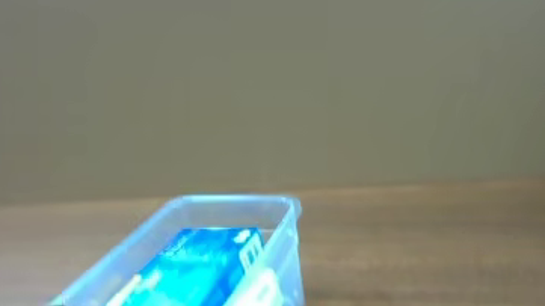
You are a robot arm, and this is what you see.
Prompt: how far away is the surface at x=427, y=122 from the camera in this shot
Roughly is fine.
Response: 58 cm

Prompt: the depth at the surface at x=393, y=193? Roughly is fine.
Response: 62 cm

Prompt: Which is at less depth: the surface at x=52, y=92 or the surface at x=364, y=65?
Response: the surface at x=364, y=65

Prompt: How much distance separates the camera from the surface at x=79, y=201? Roughly is fine.
Response: 78 cm

